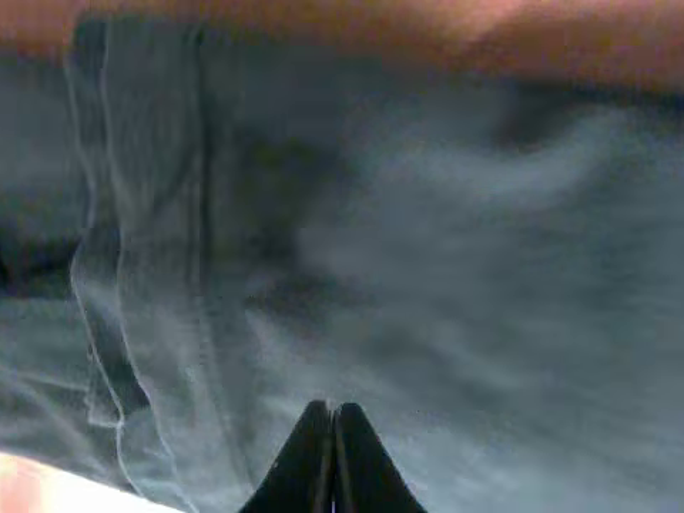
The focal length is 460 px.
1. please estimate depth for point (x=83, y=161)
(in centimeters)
approx. 16.9 centimeters
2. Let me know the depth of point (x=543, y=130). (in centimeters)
approx. 12.3 centimeters
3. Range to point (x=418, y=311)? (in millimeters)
approx. 157 millimeters
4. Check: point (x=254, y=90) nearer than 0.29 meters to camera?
yes
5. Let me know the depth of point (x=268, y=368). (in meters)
approx. 0.178 meters
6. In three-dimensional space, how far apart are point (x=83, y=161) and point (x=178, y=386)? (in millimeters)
approx. 95 millimeters
